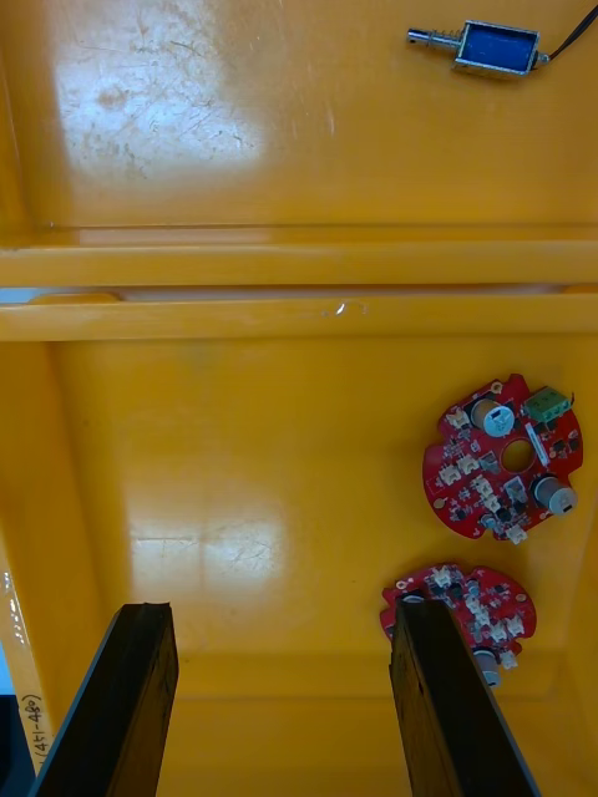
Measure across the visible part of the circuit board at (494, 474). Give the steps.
True size ~ 8.7 cm
Opposite edges: (466, 535), (533, 393)
Size in pixels = sqrt((533 - 466)**2 + (535 - 393)**2) = 157 px
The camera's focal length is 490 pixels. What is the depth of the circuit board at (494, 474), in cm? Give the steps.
Depth = focal length * true size / size in pixels = 490 * 8.7 / 157 = 27.2 cm
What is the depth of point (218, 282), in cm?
18.1
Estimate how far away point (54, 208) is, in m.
0.235
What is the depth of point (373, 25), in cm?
20.8
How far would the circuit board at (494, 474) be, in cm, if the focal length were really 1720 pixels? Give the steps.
Depth = focal length * true size / size in pixels = 1720 * 8.7 / 157 = 95.3 cm
